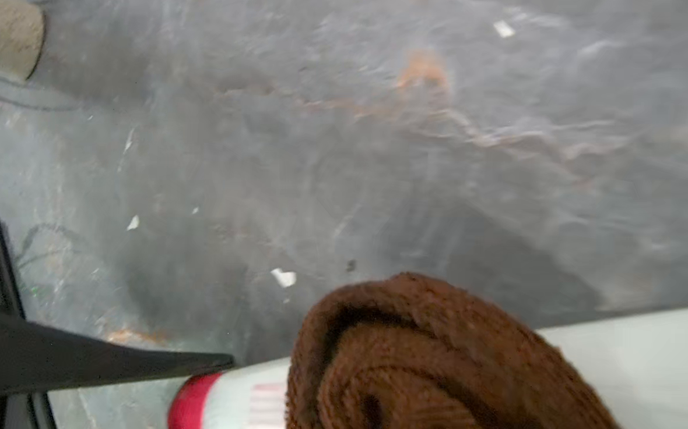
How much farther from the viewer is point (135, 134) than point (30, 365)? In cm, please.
12.3 centimeters.
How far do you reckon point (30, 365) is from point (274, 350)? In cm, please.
7.3 centimeters.
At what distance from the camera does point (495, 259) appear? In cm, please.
10.6 centimeters.
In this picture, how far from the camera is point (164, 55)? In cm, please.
22.1 centimeters.
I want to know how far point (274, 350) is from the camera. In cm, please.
14.7 centimeters.
